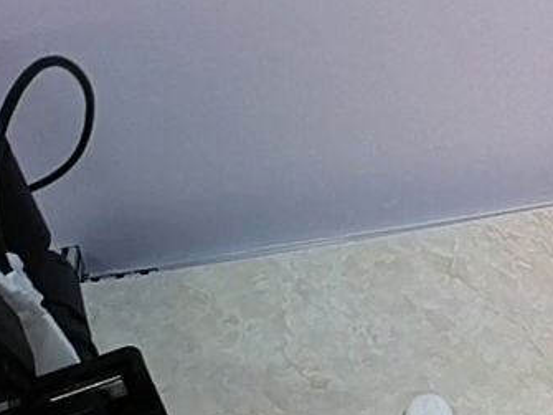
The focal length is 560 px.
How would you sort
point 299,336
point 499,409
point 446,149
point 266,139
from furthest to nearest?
point 446,149 → point 266,139 → point 299,336 → point 499,409

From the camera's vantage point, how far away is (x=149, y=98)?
553 mm

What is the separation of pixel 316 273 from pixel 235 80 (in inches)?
8.58

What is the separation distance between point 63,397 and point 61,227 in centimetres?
47.7

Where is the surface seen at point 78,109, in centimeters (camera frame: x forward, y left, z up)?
(54.4, 20.0, 10.1)

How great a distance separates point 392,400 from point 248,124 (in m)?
0.313

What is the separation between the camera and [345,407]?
46.4 centimetres

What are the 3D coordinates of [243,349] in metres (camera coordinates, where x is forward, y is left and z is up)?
(0.521, 0.031, -0.134)

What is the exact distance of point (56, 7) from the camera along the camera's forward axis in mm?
479

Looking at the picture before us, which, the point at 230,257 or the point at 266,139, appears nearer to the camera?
the point at 266,139

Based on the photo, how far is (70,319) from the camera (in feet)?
0.821

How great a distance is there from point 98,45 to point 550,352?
1.730ft

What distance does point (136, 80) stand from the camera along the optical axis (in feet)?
1.768

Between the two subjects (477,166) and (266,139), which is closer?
(266,139)

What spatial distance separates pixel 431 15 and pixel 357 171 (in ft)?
0.653

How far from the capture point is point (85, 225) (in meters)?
0.634

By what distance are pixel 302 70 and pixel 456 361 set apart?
0.321m

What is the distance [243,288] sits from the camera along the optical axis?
58.4 cm

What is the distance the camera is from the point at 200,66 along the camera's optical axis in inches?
21.39

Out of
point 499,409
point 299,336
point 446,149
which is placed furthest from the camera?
point 446,149

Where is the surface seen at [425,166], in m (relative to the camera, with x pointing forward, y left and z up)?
(0.663, -0.179, 0.050)

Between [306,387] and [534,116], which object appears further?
[534,116]

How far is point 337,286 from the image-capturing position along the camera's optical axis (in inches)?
22.73
